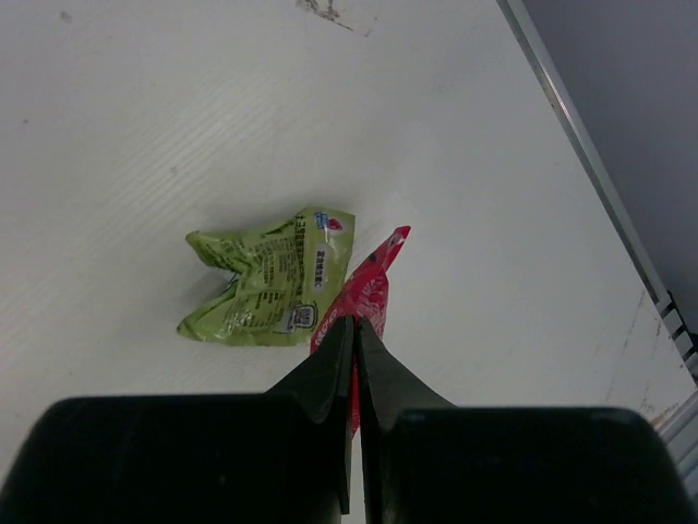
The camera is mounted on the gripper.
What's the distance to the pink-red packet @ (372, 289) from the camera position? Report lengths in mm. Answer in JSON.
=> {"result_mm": 188}
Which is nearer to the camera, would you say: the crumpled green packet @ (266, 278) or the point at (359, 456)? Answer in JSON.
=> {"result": "crumpled green packet @ (266, 278)"}
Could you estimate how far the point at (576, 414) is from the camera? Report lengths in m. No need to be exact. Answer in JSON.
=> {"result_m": 0.03}
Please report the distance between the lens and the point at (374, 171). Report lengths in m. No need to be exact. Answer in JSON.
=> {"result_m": 0.26}
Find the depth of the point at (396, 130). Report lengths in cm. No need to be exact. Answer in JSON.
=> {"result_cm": 26}
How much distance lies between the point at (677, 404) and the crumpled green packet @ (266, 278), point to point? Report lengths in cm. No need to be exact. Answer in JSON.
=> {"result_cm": 40}
